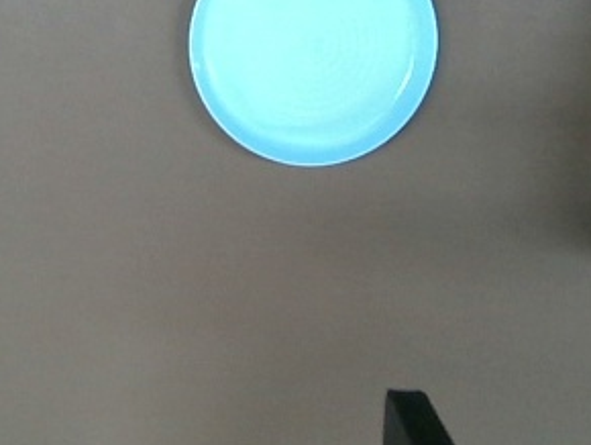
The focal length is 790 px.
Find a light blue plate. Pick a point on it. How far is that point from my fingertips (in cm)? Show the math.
Where the fingertips would meet: at (150, 434), depth ≈ 16.4 cm
Light blue plate: at (312, 29), depth ≈ 60.5 cm
Forward = object depth − fingertip depth = 60.5 − 16.4 = 44.1 cm
Right of the fingertips ≈ 9.7 cm
Down from the fingertips ≈ -14.3 cm
Distance = √(forward² + right² + down²) = √(44.1² + 9.7² + (-14.3)²) = 47.4 cm
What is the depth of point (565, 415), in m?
0.651
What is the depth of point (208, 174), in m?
0.636
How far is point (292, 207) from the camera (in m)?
0.636
